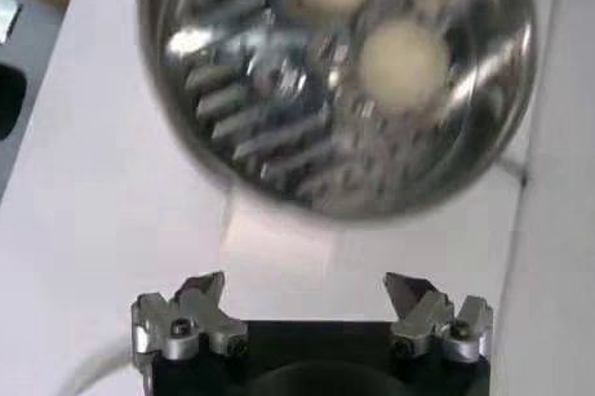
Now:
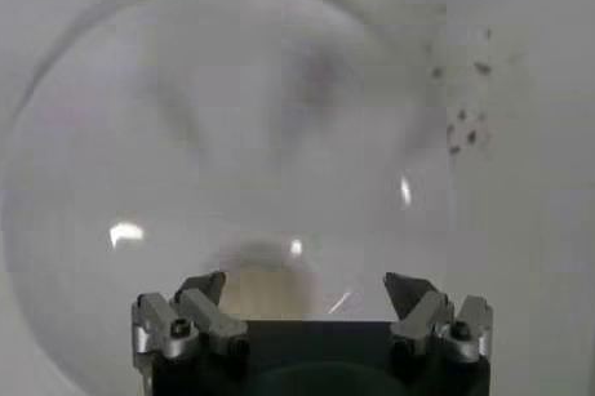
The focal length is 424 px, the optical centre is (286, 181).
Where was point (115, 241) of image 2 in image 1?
out of view
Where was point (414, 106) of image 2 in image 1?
out of view
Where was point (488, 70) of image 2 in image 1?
hidden
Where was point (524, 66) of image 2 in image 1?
hidden
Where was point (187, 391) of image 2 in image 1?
on the gripper
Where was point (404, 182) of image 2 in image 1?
out of view
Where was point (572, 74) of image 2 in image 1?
out of view
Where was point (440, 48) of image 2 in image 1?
hidden
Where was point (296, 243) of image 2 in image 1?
out of view
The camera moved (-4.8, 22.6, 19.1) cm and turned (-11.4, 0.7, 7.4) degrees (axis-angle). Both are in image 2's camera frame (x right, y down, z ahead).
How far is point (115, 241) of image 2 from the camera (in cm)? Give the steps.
In image 1: out of view, so can't triangulate
Depth by eye: about 30.3 cm
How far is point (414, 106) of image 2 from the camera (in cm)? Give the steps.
In image 1: out of view, so can't triangulate
Depth by eye: about 33.4 cm
